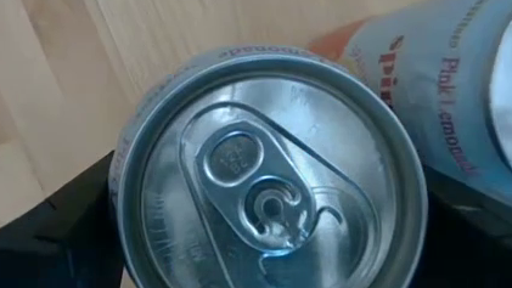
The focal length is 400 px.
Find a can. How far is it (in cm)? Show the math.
Location: (268, 187)
Edges: (111, 185), (425, 185)
Size in pixels = 425 − 111 = 314 px
Real size ≈ 6.2 cm
Distance from the camera = focal length × real size ÷ size in pixels = 400 × 6.2 ÷ 314 = 7.9 cm
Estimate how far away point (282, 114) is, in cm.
8.1
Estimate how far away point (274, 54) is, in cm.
8.0
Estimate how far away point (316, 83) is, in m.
0.082
